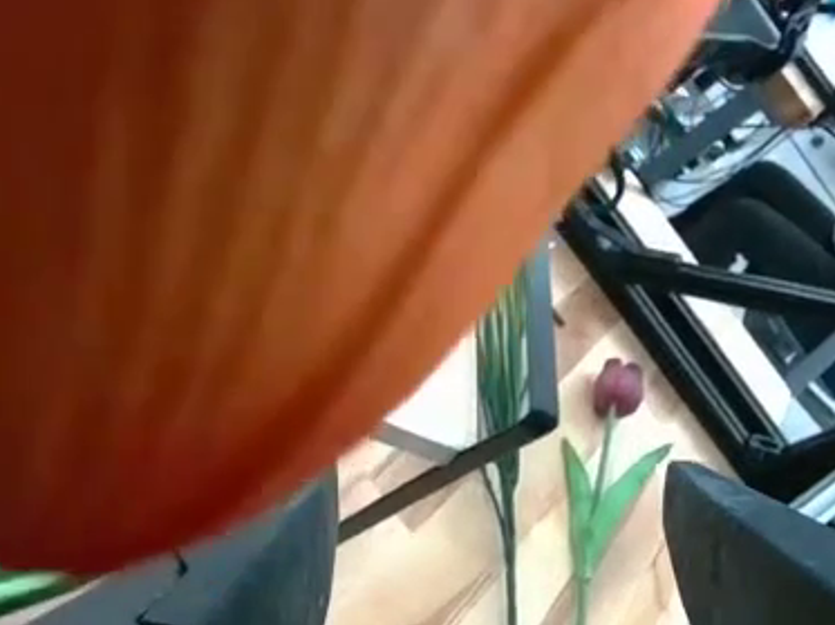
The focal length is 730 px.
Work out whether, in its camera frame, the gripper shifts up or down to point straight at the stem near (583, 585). Aiming the end effector at the stem near (583, 585) requires, in the camera image, a move down.
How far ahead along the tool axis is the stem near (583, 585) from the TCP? The fingertips would draw even with the stem near (583, 585) after a forward move of 276 mm.
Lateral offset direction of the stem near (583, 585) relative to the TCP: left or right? In the photo, the stem near (583, 585) is found to the right of the gripper.
